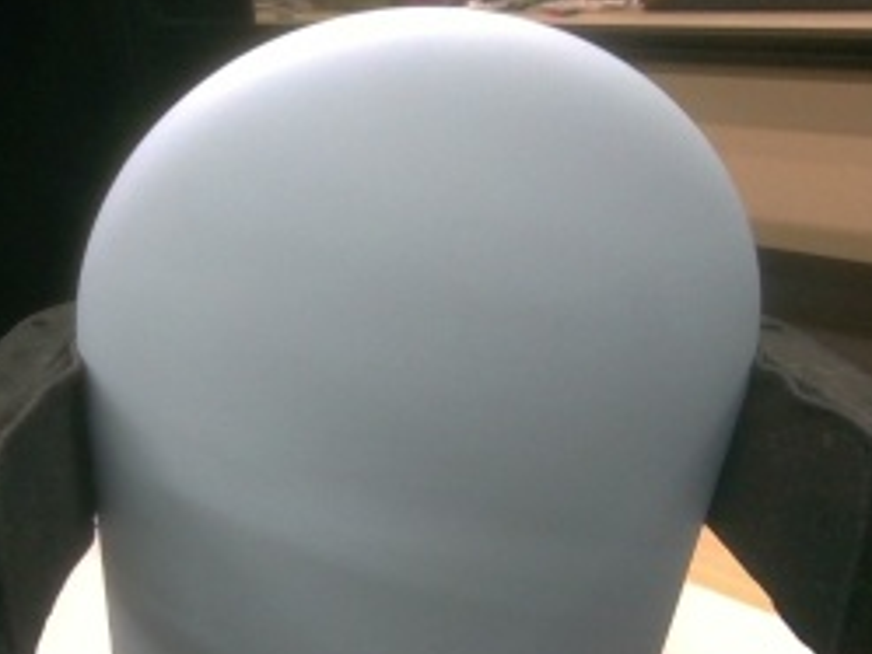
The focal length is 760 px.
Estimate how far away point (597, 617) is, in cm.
8.4
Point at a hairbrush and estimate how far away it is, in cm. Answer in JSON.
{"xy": [407, 375], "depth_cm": 7.4}
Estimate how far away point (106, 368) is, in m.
0.08
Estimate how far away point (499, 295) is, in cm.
7.3
